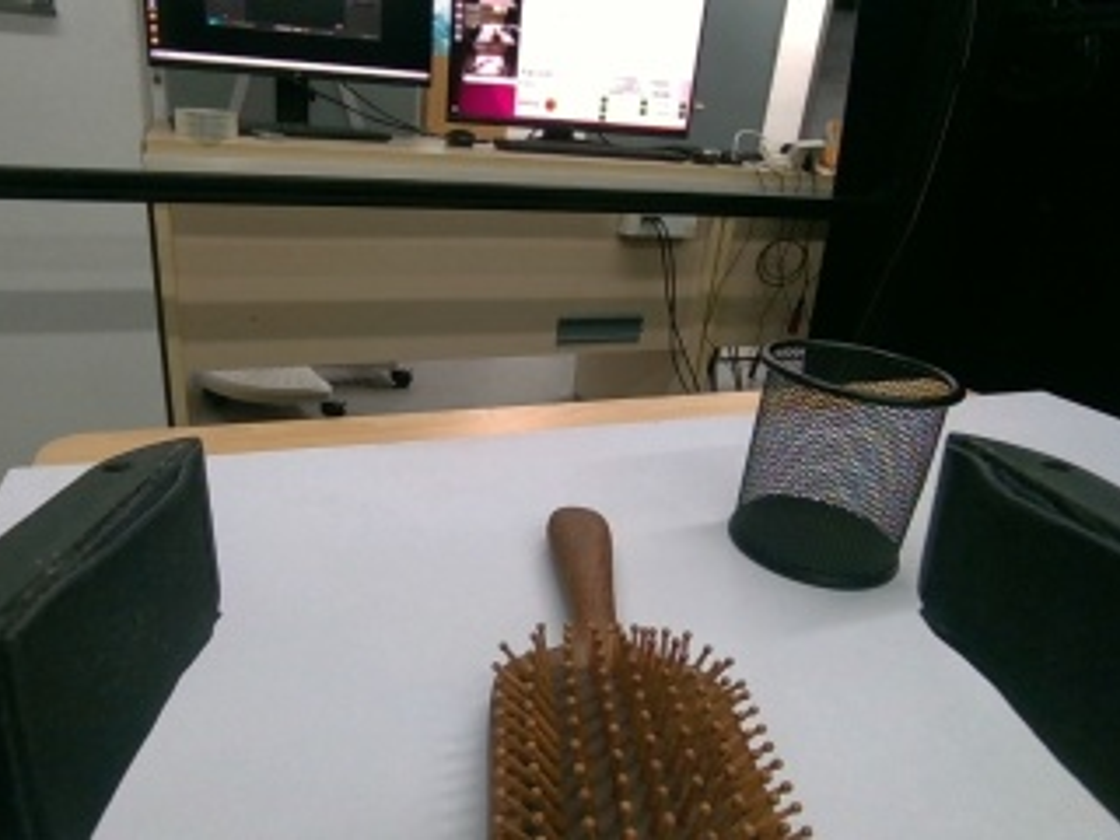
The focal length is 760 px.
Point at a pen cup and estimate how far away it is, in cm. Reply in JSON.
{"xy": [852, 414], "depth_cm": 33.0}
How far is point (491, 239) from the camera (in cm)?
153.8
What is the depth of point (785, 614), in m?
0.337
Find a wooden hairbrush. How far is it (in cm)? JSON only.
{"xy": [628, 750], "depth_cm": 21.7}
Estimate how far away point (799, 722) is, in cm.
27.5
